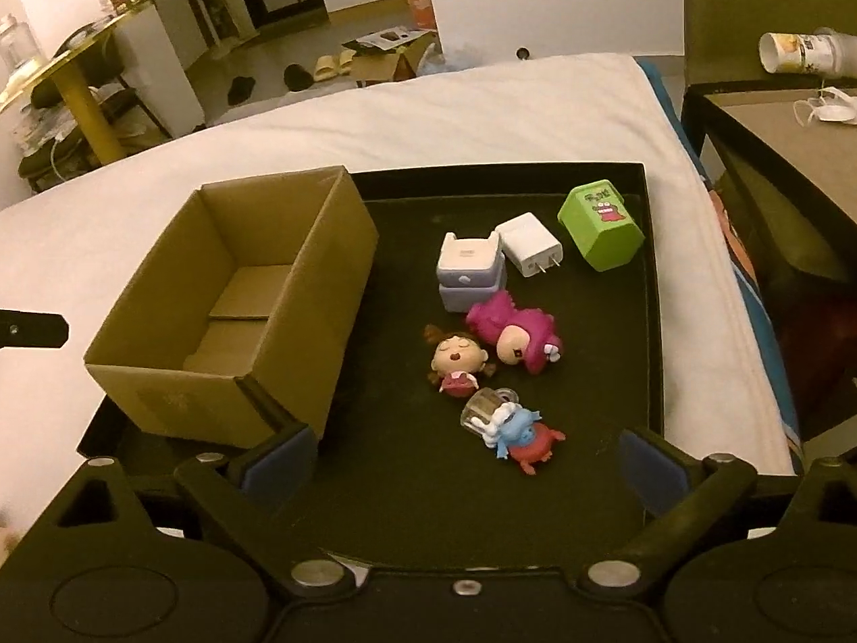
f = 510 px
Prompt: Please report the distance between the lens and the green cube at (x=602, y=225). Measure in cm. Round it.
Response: 36cm

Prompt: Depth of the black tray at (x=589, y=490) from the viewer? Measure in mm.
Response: 279mm

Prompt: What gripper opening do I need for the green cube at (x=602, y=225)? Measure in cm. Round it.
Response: 5cm

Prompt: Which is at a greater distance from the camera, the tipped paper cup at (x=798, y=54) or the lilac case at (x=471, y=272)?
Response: the tipped paper cup

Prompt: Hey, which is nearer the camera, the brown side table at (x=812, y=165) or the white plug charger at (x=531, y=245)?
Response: the white plug charger

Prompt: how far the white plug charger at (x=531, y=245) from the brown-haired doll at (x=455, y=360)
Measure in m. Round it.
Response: 0.12m

